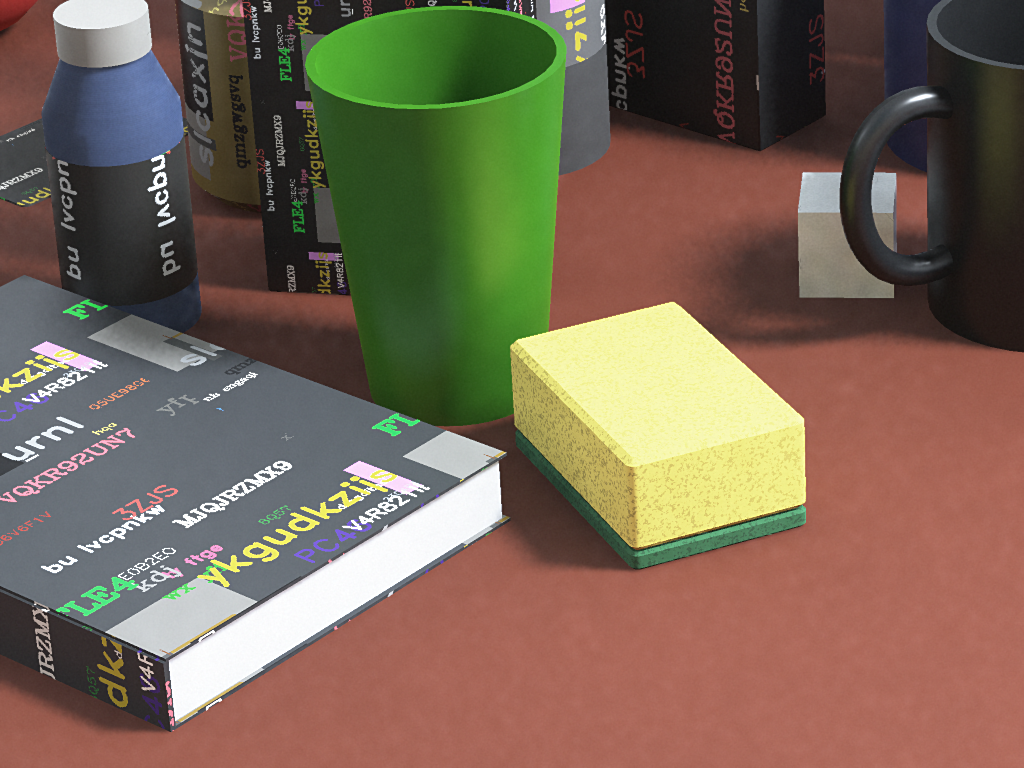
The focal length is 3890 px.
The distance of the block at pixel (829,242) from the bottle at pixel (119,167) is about 0.23 m.
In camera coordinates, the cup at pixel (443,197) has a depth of 1.16 m.
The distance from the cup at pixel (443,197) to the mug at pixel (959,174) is 0.17 m.
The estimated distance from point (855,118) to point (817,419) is 0.23 m.
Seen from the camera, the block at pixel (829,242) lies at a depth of 1.26 m.
